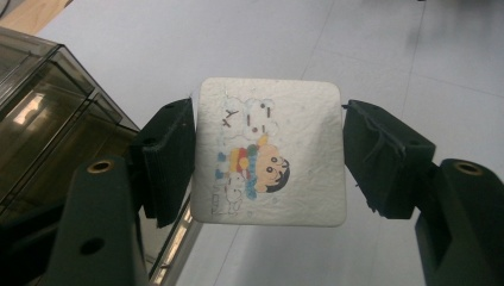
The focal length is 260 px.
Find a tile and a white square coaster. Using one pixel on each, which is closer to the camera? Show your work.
Tile: pixel (371, 28), depth: about 26.6 cm
White square coaster: pixel (268, 178), depth: about 9.2 cm
Depths: 9.2 < 26.6
Closer: white square coaster
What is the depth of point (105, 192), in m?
0.062
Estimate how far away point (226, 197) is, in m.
0.090
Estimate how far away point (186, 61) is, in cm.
25.5
